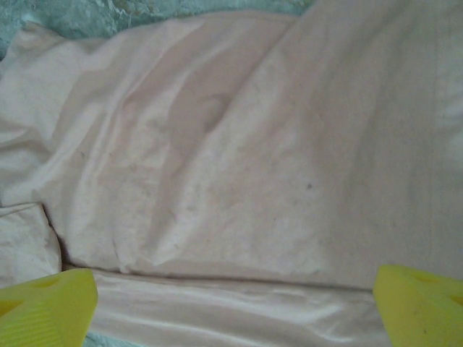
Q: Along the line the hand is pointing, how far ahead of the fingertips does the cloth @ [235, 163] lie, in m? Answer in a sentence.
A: The axial distance from the jaws to the cloth @ [235, 163] is 0.163m.
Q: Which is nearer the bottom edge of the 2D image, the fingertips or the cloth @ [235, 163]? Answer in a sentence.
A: The fingertips are nearer the bottom of the 2D image than the cloth @ [235, 163].
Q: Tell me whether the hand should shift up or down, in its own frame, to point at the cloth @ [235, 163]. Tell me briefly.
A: Shift down.
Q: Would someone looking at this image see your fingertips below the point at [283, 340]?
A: No.
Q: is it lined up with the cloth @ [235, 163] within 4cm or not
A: Yes.
